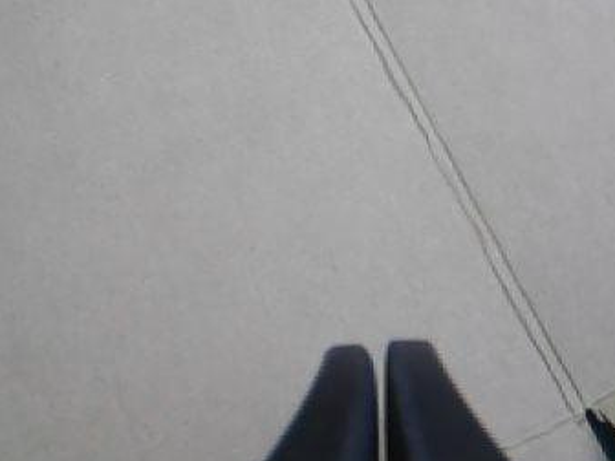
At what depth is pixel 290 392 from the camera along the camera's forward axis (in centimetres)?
23.6

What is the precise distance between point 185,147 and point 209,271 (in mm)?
38

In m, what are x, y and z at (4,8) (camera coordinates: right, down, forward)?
(-0.089, -0.066, 0.272)

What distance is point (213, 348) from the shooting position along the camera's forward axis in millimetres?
239

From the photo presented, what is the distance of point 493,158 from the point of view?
0.852 ft

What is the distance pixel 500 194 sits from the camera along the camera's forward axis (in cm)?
25.6

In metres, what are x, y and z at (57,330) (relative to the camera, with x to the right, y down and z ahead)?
(-0.064, 0.025, 0.240)

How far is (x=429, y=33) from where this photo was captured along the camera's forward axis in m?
0.27

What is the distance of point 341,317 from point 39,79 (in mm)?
111

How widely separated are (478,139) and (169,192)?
0.09m

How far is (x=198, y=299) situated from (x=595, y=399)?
0.353 ft

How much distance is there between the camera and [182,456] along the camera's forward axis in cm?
23.0

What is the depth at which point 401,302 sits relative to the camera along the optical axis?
0.24m

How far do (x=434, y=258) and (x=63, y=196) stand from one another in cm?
10.3

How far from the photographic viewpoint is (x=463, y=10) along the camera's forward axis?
0.28m

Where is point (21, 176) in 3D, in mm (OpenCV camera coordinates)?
(-78, -15, 254)

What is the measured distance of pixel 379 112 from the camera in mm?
264

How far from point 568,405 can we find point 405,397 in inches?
5.91
